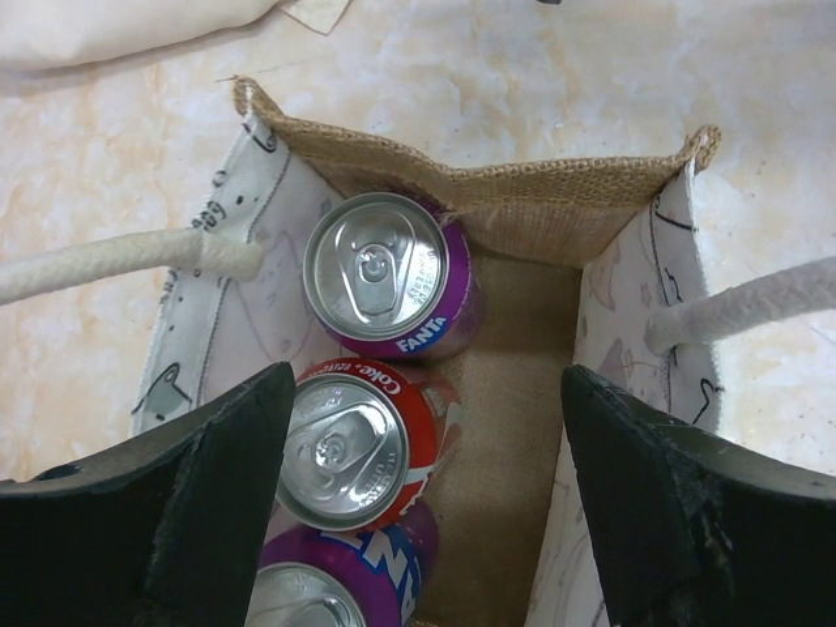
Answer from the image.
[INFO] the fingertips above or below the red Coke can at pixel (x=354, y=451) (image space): Above
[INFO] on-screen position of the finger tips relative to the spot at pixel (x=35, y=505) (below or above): Above
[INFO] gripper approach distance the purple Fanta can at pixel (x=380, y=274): 45mm
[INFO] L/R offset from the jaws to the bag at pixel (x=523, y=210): Right: 31mm
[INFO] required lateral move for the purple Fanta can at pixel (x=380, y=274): Left
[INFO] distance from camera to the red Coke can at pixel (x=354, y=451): 175mm
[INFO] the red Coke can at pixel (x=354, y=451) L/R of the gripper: Left
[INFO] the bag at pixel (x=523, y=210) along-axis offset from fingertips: 54mm
